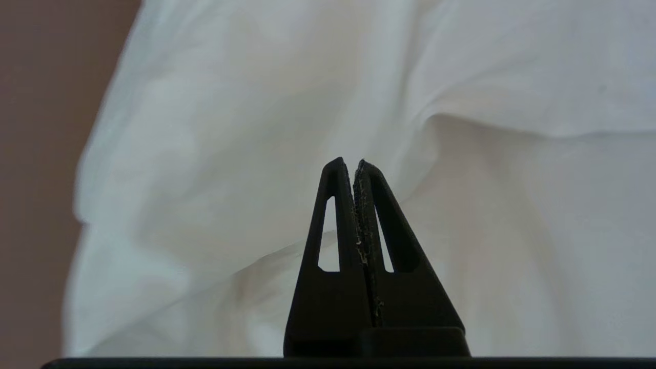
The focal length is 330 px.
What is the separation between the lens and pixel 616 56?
18.5 centimetres

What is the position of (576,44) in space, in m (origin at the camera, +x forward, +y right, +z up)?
(0.192, 0.147, 0.083)

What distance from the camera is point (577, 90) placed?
0.194 m

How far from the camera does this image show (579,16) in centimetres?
19.1

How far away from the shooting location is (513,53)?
201mm

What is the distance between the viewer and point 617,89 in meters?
0.185

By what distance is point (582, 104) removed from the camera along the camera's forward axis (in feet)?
0.634

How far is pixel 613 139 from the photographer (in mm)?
187

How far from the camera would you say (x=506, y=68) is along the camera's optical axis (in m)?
0.204

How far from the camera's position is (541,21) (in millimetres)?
196
